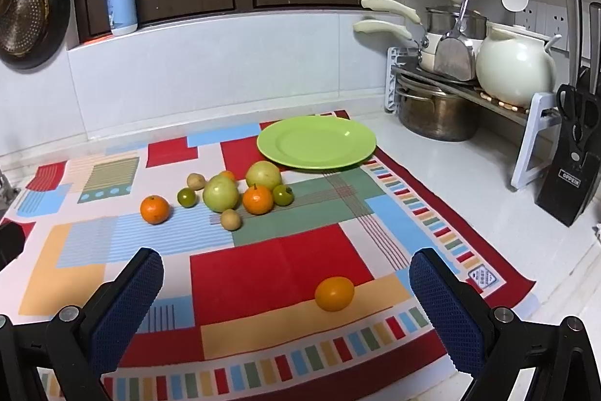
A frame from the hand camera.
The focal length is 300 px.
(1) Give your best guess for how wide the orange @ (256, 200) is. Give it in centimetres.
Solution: 4.0 centimetres
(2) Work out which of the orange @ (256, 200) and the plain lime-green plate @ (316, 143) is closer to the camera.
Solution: the orange
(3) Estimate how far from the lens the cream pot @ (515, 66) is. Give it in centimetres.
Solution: 34.8 centimetres
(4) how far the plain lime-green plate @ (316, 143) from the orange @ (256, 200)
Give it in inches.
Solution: 8.9 inches
